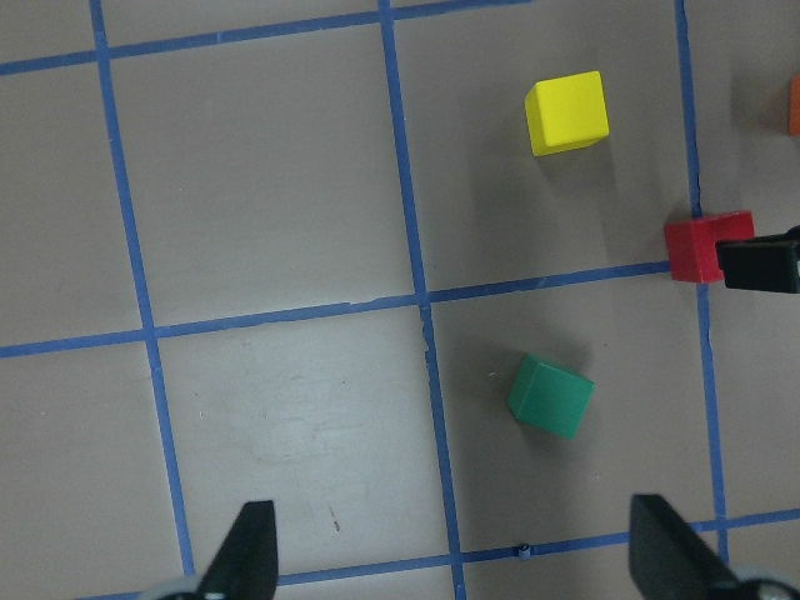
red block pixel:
(700, 244)
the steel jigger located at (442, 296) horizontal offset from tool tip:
not in this picture
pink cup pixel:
not visible
